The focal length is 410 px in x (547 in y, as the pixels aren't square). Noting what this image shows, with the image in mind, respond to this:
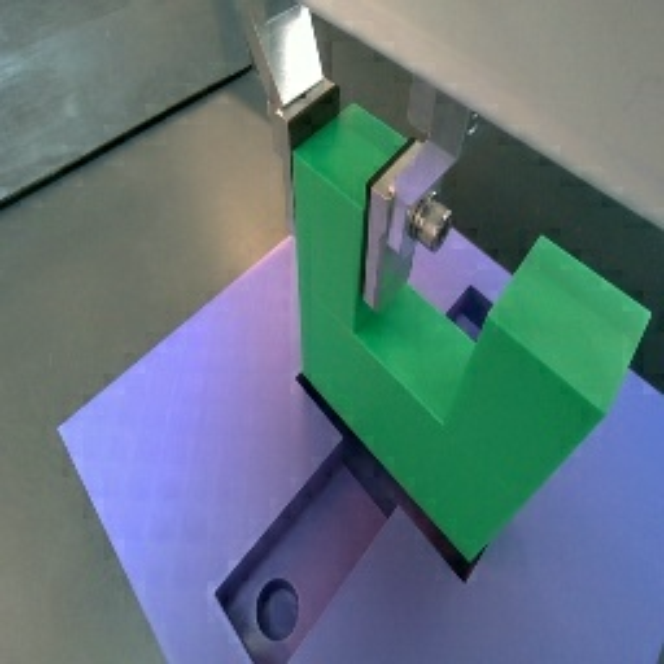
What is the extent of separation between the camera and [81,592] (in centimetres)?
20.8

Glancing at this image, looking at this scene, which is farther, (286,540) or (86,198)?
(86,198)

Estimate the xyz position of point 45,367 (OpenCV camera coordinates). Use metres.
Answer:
(-0.189, 0.018, 0.271)

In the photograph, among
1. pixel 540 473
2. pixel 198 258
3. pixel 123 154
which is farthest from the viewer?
pixel 123 154

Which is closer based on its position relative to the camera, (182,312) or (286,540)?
(286,540)

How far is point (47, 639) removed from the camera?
7.81 inches

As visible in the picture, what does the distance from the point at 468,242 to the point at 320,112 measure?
15.9 cm

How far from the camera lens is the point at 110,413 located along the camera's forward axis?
197 mm

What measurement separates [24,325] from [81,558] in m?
0.145

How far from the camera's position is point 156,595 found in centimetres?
16.0

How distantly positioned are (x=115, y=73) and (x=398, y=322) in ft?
1.227

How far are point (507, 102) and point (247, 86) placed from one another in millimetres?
425

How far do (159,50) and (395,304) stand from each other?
377mm

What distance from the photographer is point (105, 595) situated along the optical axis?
8.18 inches

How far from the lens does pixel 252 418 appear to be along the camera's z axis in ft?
0.647

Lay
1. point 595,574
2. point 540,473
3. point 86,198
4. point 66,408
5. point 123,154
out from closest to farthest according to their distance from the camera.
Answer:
point 540,473 → point 595,574 → point 66,408 → point 86,198 → point 123,154

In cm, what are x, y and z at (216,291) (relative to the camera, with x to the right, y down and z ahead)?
(-8.1, -2.2, 30.5)

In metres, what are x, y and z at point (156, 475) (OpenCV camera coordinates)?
(-0.076, 0.049, 0.182)

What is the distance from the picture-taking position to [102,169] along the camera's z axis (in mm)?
371

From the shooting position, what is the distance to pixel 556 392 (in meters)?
0.094

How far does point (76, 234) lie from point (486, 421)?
0.340m

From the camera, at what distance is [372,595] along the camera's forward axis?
0.161m

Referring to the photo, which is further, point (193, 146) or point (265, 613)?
point (193, 146)
